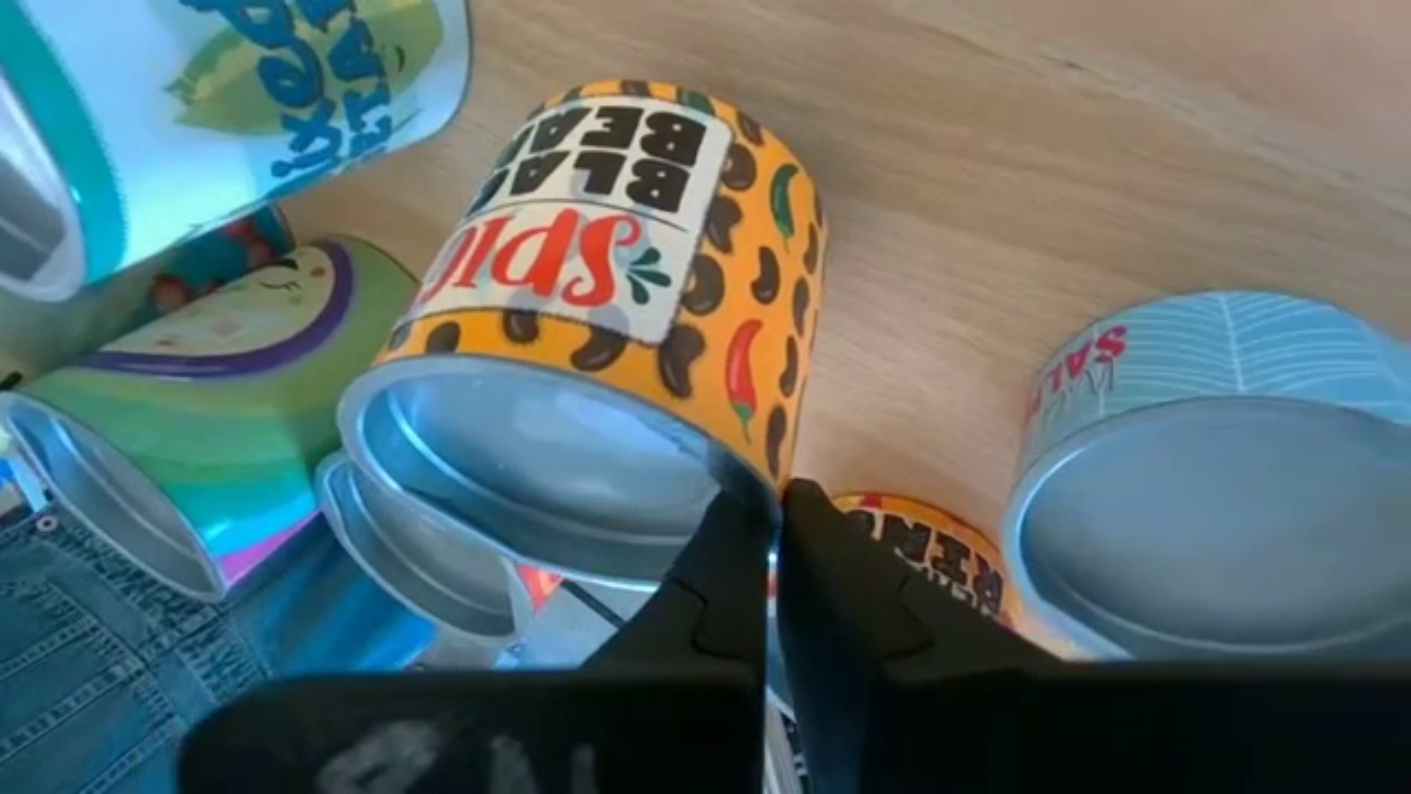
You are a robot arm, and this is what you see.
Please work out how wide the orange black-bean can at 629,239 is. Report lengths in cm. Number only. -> 5.8
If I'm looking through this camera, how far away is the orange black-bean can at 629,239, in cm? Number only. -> 9.4
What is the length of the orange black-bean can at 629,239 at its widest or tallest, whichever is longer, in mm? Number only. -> 84
